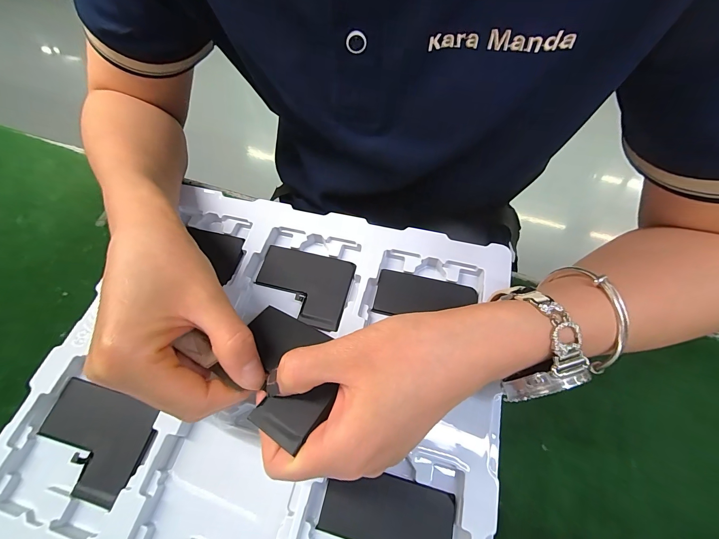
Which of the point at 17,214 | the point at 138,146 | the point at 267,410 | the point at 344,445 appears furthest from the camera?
the point at 17,214

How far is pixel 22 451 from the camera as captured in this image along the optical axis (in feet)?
0.682

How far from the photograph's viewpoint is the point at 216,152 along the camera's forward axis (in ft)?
1.841

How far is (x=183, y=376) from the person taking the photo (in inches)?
6.06

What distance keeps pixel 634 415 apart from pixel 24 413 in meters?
0.408

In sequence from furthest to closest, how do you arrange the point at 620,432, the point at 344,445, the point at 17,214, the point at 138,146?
the point at 17,214
the point at 138,146
the point at 620,432
the point at 344,445

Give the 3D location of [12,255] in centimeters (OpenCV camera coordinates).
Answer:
(-32.1, -1.3, 29.1)

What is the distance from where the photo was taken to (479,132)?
0.205 meters

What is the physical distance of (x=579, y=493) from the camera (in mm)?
191

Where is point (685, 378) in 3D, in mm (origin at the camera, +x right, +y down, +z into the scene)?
(222, 74, 214)

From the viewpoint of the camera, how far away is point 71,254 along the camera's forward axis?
0.287 metres

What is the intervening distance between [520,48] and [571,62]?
0.085ft

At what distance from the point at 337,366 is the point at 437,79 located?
0.174 metres

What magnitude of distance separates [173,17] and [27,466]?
1.076 ft

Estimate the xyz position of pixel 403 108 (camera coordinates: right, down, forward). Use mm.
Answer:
(29, -107, 208)

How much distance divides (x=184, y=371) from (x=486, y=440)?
7.04 inches

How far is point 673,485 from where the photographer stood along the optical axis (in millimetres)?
190

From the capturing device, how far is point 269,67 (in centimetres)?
21.7

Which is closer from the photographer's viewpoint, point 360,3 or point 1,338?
point 360,3

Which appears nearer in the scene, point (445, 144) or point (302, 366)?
point (302, 366)

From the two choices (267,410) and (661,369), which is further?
(661,369)

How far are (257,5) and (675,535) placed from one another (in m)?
0.390

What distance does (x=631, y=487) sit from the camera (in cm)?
19.1
